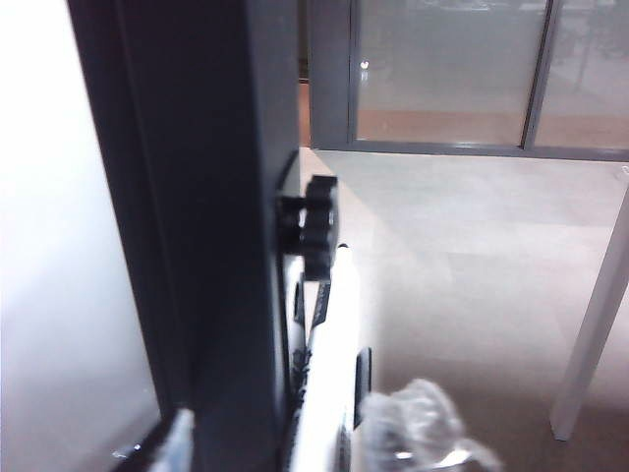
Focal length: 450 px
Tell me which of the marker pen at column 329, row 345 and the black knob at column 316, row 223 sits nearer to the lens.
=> The black knob is nearer.
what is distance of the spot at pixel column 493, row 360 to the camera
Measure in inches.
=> Depth: 48 in.
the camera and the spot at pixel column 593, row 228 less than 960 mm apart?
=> No
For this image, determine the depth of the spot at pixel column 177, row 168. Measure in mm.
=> It's 77 mm away.
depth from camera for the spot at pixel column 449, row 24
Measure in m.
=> I'd say 2.05 m.
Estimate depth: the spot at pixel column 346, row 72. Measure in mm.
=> Somewhere near 2187 mm.
